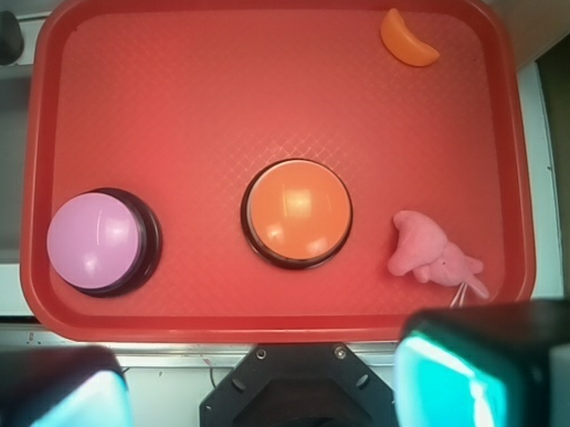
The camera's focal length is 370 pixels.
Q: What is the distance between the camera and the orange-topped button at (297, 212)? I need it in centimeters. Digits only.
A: 26.3
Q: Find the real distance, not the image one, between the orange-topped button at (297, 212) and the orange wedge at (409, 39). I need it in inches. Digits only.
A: 7.3
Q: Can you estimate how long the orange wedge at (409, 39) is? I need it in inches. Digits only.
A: 2.2
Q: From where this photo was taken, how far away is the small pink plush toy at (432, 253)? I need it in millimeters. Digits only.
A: 281
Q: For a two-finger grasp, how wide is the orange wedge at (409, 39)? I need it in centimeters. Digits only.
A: 2.3
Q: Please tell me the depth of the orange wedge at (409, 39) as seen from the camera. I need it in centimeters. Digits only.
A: 30.3
